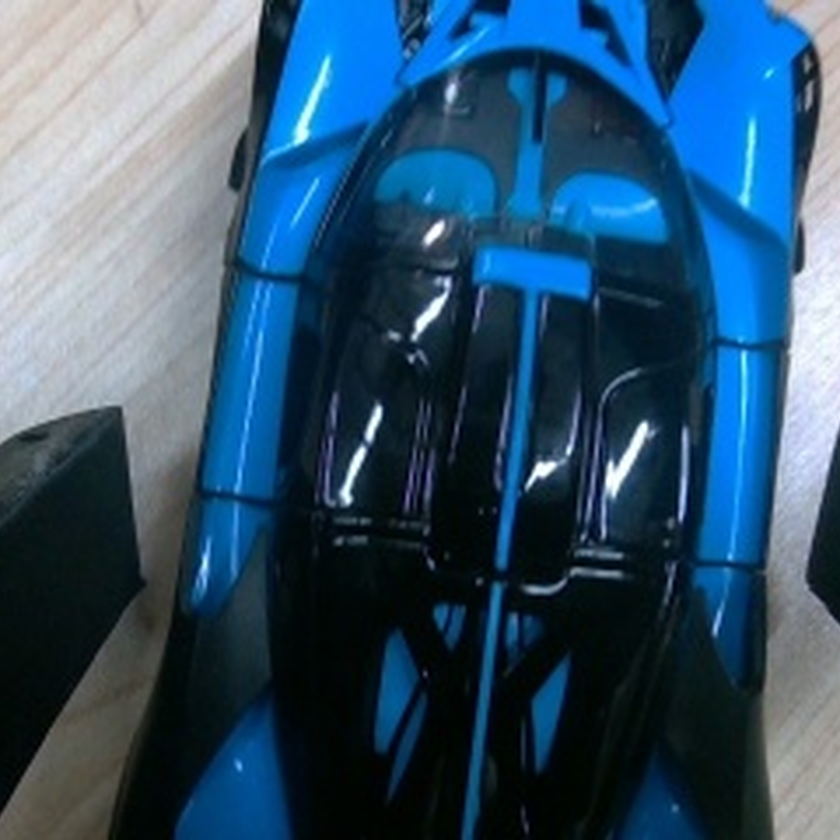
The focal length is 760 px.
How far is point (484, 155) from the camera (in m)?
0.078
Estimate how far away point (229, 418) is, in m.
0.078
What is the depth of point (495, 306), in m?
0.072
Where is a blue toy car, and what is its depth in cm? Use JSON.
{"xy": [460, 666], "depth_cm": 7.0}
